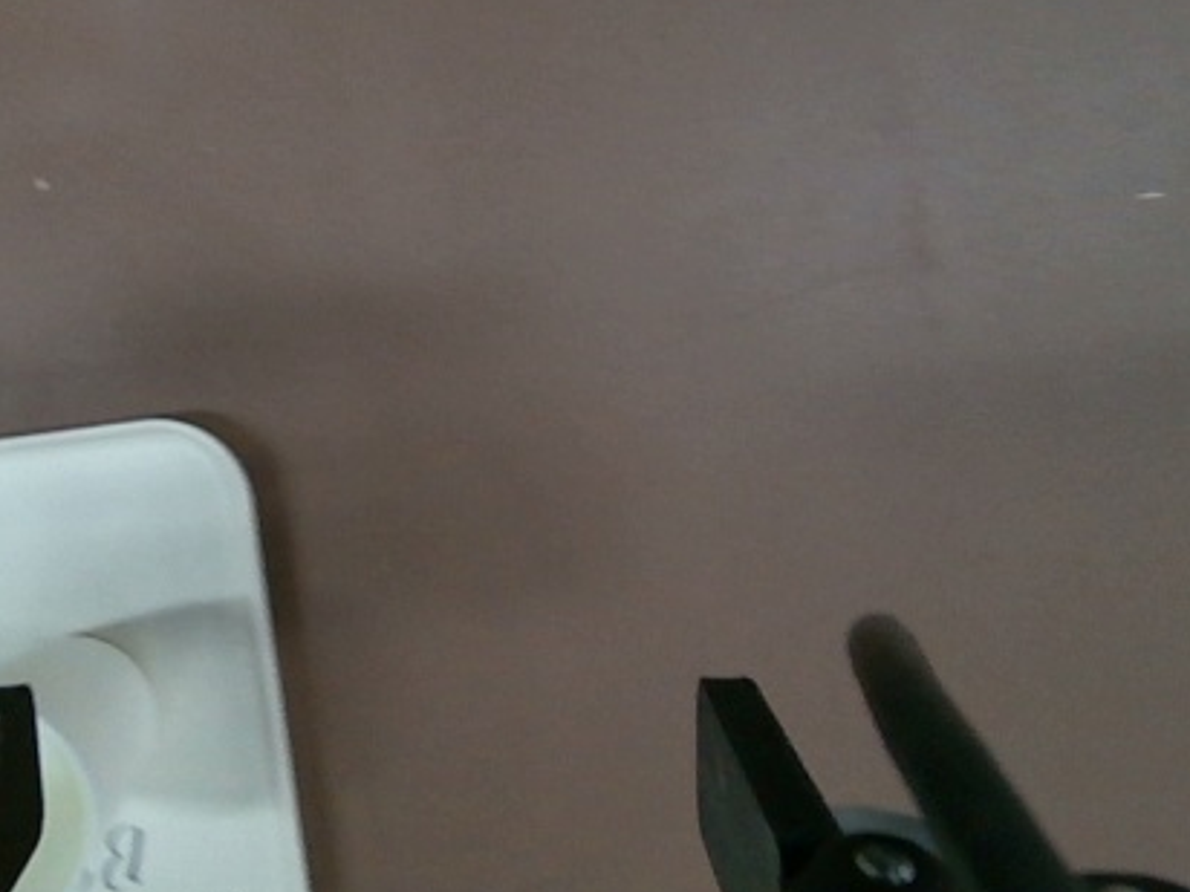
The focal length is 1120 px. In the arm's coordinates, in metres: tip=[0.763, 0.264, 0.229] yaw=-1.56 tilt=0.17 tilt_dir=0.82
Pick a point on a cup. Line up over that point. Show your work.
Cup: pixel (90, 702)
Where the gripper would land: (486, 463)
Gap right in the picture: about -0.142 m
Gap up in the picture: about -0.085 m
Picture right, in the arm's axes = (cos(yaw), sin(yaw)) = (cos(-1.56), sin(-1.56)) = (0.011, -1.000)
Picture up, in the arm's axes = (-sin(yaw), cos(yaw)) = (1.000, 0.011)
Move = gap right * picture right + gap up * picture up = -0.142 * (0.011, -1.000) + (-0.085) * (1.000, 0.011) = (-0.087, 0.141) m
Goal = tip + move = (0.763, 0.264) + (-0.087, 0.141) = (0.676, 0.405) m
Length of the move = sqrt((-0.087)^2 + 0.141^2) = 0.166 m
Lined up already (within 0.02 m)? 0.166 >= 0.02, so no
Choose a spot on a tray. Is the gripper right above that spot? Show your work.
Tray: pixel (206, 549)
Where the gripper would land: (486, 463)
Gap right in the picture: about -0.100 m
Gap up in the picture: about -0.031 m
Picture right, in the arm's axes = (cos(yaw), sin(yaw)) = (cos(-1.56), sin(-1.56)) = (0.011, -1.000)
Picture up, in the arm's axes = (-sin(yaw), cos(yaw)) = (1.000, 0.011)
Move = gap right * picture right + gap up * picture up = -0.100 * (0.011, -1.000) + (-0.031) * (1.000, 0.011) = (-0.032, 0.100) m
Goal = tip + move = (0.763, 0.264) + (-0.032, 0.100) = (0.731, 0.364) m
Length of the move = sqrt((-0.032)^2 + 0.100^2) = 0.105 m
Lined up (within 0.02 m)? 0.105 >= 0.02, so no
